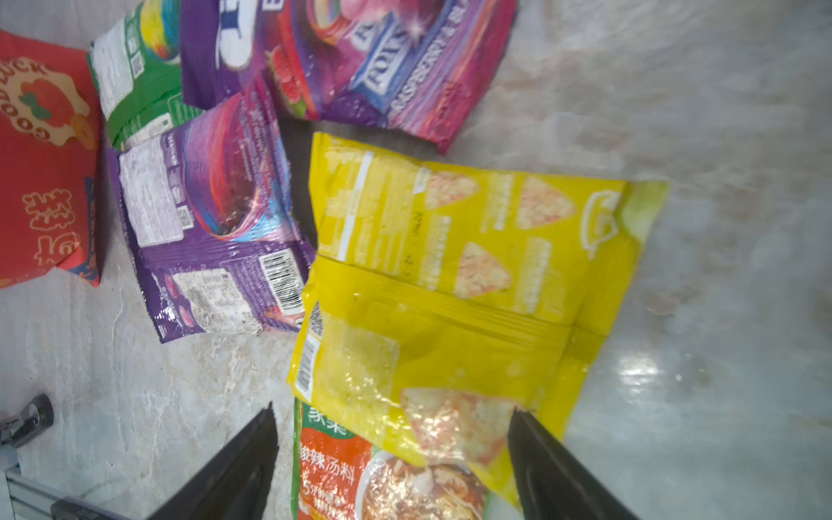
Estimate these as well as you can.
Suppose I flip the picture like a mirror. Where does the yellow packet @ (472, 271) land relative to the small purple packet @ (221, 250): right or left?
left
If a torch held at the camera lights two identical objects, which ends up lit more strongly, the small purple packet @ (221, 250) or the yellow packet @ (472, 271)?
the yellow packet
Which direction, as seen by the camera, would carry the small purple packet @ (221, 250) away from the yellow packet @ (472, 271) rather than toward it: left or right?
left
Were the two exactly the same model, which would appear tinier in this gripper's view, the yellow packet @ (472, 271) or the small purple packet @ (221, 250)?
the small purple packet
